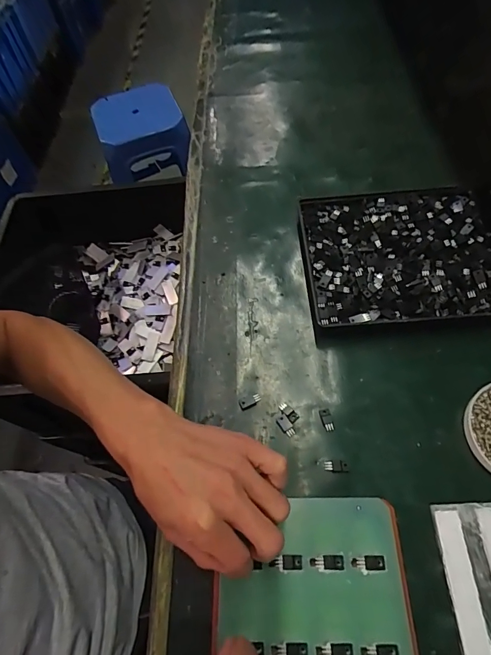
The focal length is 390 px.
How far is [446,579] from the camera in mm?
320

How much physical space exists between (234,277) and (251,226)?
0.088m

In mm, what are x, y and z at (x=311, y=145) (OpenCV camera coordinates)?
(106, -294, 634)

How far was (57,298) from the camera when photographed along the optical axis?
0.756m

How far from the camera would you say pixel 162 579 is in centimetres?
33.6

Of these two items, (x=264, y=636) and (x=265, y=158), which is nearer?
(x=264, y=636)

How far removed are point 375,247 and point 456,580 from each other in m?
0.348

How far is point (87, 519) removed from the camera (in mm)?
477

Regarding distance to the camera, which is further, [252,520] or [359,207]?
[359,207]

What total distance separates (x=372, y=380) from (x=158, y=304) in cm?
44.9

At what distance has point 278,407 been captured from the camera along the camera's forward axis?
0.404 meters

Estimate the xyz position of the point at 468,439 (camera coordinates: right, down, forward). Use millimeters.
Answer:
(211, 106, 370)

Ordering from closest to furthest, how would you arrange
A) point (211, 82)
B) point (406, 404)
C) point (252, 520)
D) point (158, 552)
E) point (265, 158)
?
1. point (252, 520)
2. point (158, 552)
3. point (406, 404)
4. point (265, 158)
5. point (211, 82)

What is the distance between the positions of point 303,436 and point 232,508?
0.470 ft

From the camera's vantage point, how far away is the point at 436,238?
48.3 cm

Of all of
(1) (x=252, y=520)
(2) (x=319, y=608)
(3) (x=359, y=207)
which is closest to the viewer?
(1) (x=252, y=520)

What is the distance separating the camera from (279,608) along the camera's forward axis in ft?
0.975

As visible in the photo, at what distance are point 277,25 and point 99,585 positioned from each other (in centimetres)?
107.4

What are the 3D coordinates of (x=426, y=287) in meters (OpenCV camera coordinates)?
(0.205, -0.045, 0.444)

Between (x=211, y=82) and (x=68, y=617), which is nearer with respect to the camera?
(x=68, y=617)

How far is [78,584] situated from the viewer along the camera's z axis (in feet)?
1.332

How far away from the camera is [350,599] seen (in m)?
0.297

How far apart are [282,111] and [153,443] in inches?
23.76
